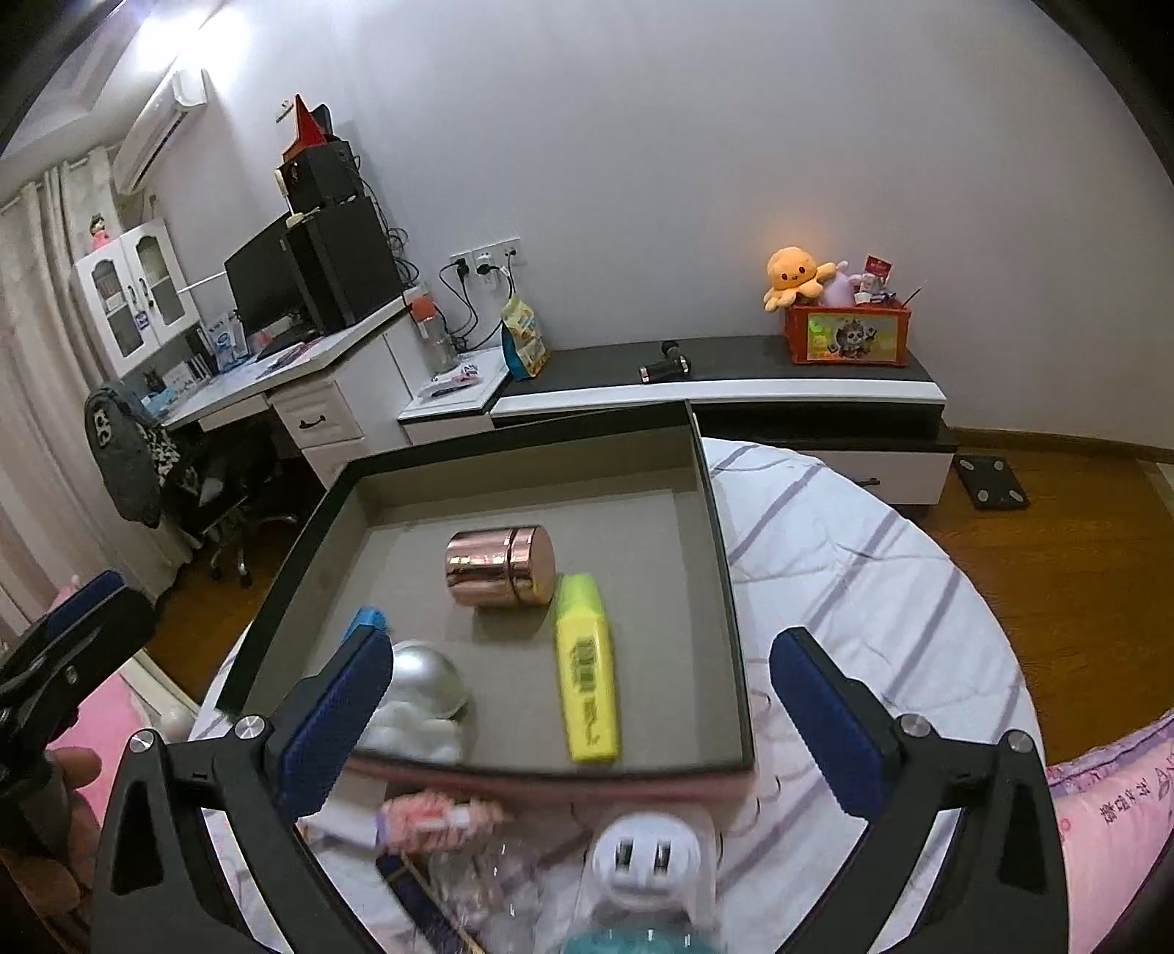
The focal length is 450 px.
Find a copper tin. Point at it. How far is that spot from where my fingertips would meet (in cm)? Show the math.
Where the fingertips would meet: at (581, 628), depth ≈ 12.9 cm
Copper tin: at (503, 566), depth ≈ 23.4 cm
Ahead = object depth - fingertip depth = 23.4 - 12.9 = 10.5 cm
Right of the fingertips ≈ -4.0 cm
Down from the fingertips ≈ -0.3 cm
Straight-line distance = √(ahead² + right² + down²) = √(10.5² + (-4.0)² + (-0.3)²) = 11.2 cm
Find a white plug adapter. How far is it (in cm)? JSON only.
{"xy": [646, 861], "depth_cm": 10.9}
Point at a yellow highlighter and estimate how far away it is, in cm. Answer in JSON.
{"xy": [584, 678], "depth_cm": 20.3}
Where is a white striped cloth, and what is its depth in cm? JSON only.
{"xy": [843, 558], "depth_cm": 22.9}
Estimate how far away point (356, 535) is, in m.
0.340
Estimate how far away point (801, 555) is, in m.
0.240
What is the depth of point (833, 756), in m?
0.069
